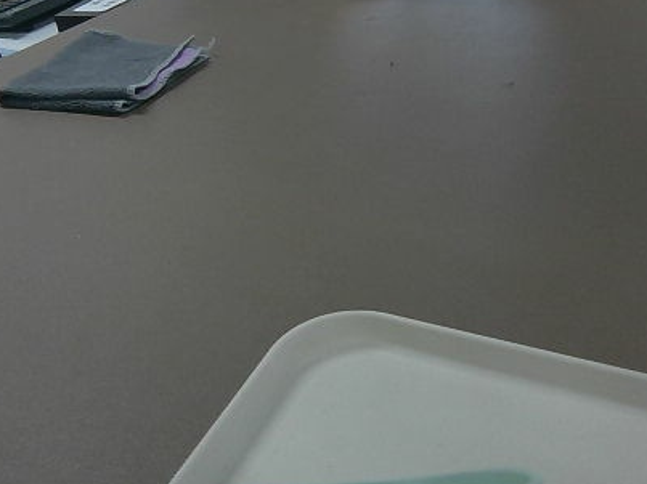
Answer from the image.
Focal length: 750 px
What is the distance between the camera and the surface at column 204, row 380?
approx. 290 millimeters
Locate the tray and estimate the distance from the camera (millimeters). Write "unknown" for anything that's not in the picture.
column 472, row 411, 262 millimeters
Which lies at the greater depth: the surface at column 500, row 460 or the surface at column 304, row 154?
the surface at column 304, row 154
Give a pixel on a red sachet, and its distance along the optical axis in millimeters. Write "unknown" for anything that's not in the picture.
unknown
